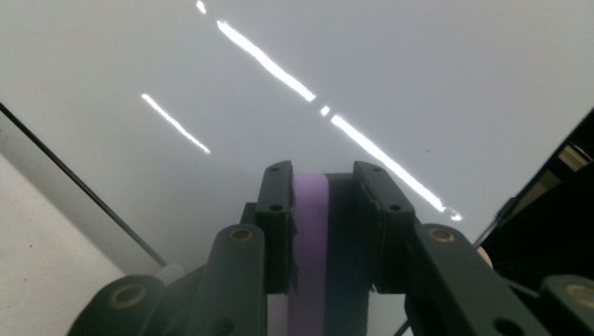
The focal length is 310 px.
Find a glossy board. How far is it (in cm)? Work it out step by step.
Position in the image: (210, 69)
Opposite edges: (34, 133), (568, 133)
Size in the image = 568 − 34 = 534 px
Actual size ≈ 27.9 cm
Depth = focal length × actual size / size in the image = 310 × 27.9 / 534 = 16.2 cm
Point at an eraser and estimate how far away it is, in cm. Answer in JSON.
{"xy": [310, 231], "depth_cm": 9.6}
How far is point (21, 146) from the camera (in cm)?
17.8
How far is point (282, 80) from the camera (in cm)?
16.0
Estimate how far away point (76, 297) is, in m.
0.149
